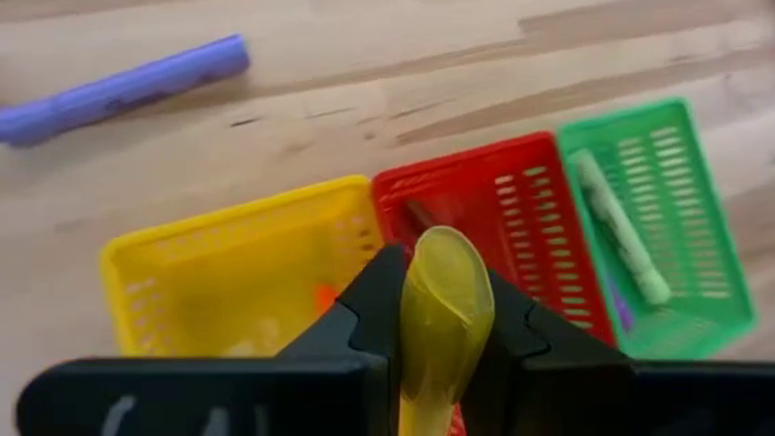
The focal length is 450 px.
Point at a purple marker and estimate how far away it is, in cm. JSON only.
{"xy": [117, 88], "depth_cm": 21.0}
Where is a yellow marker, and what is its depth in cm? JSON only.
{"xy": [443, 301], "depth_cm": 7.0}
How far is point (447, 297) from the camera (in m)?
0.07
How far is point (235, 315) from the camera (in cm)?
22.7
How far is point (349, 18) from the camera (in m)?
0.27
